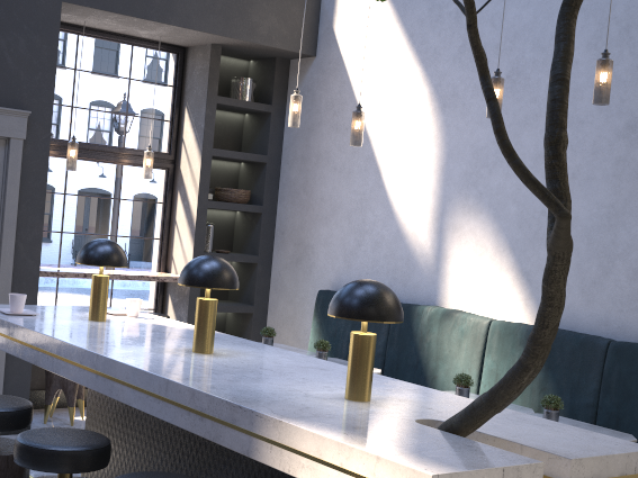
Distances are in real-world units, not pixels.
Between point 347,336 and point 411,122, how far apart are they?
5.40ft

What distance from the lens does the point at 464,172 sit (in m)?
6.88

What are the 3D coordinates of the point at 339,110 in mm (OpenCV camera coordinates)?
(158, -1018, 7950)

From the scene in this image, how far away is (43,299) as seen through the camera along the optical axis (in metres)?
7.66

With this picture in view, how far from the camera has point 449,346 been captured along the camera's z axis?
6.62m

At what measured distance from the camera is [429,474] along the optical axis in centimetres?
250

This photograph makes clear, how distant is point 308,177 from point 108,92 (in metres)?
1.75

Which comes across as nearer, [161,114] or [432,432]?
[432,432]

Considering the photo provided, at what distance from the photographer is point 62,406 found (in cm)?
779

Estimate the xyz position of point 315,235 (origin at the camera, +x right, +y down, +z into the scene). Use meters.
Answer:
(-0.03, -0.03, 8.08)

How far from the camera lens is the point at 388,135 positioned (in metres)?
7.48

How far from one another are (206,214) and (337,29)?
5.95 feet

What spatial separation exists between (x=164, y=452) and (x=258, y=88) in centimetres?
483

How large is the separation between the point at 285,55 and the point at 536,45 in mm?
2492

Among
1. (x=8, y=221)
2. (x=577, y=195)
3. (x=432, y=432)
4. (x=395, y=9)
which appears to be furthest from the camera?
(x=395, y=9)

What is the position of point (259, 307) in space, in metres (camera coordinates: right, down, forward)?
(-0.51, 0.58, 8.46)

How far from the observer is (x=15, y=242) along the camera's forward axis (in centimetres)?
670

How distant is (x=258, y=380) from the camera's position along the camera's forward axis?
12.0 ft

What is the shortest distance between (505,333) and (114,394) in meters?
3.17

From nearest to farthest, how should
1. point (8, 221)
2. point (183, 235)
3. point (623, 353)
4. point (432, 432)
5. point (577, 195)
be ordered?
point (432, 432) < point (623, 353) < point (577, 195) < point (8, 221) < point (183, 235)

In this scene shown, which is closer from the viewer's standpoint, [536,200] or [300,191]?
[536,200]

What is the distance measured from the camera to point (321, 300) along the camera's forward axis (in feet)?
25.3

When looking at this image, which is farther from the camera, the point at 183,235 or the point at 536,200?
the point at 183,235
